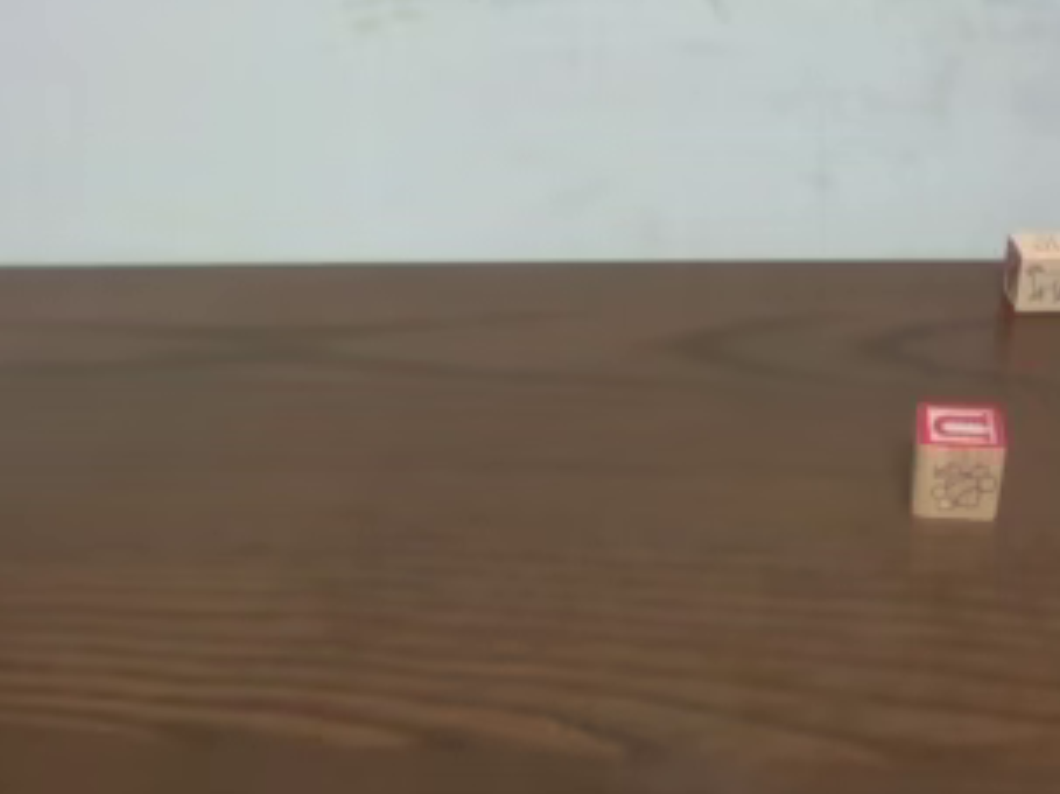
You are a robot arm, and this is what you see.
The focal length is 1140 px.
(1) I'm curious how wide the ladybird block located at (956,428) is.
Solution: approx. 30 mm
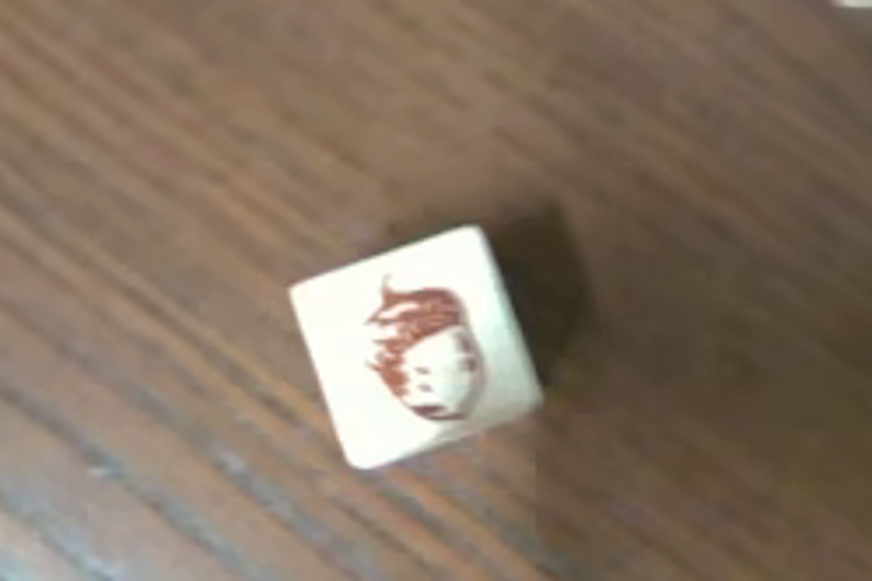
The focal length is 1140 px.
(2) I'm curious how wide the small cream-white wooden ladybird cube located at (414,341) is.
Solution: approx. 32 mm
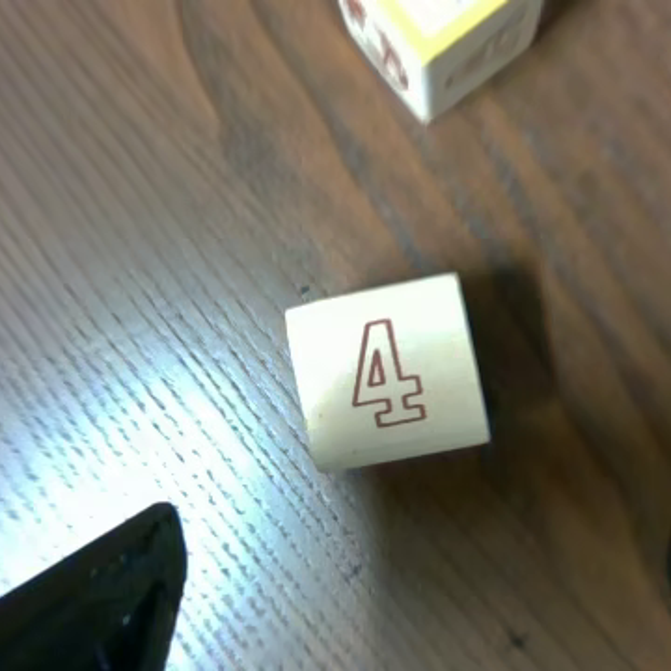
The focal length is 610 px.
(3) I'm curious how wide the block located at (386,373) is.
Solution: approx. 30 mm
